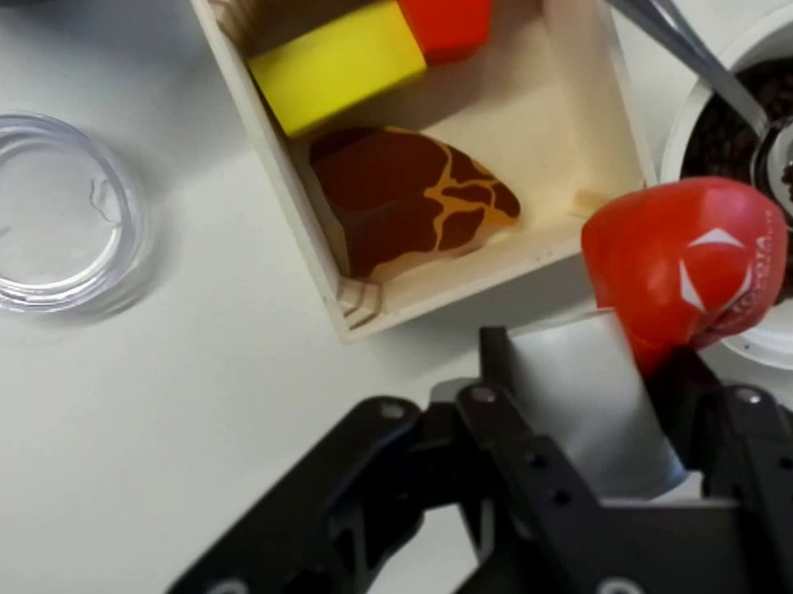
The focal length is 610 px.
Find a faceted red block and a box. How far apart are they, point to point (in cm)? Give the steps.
Faceted red block: at (447, 29), depth ~ 22.1 cm
Box: at (478, 268), depth ~ 23.8 cm
Gap in the image plane ~ 8.7 cm
Depth gap = 23.8 - 22.1 = 1.7 cm
Distance = sqrt(gap in the image plane**2 + depth gap**2) = sqrt(8.7**2 + 1.7**2) = 8.9 cm
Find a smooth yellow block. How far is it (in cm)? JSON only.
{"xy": [338, 66], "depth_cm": 22.5}
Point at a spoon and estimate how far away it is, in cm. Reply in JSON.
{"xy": [709, 73], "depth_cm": 22.2}
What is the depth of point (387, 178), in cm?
25.6
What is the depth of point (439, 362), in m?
0.292
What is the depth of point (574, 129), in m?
0.275
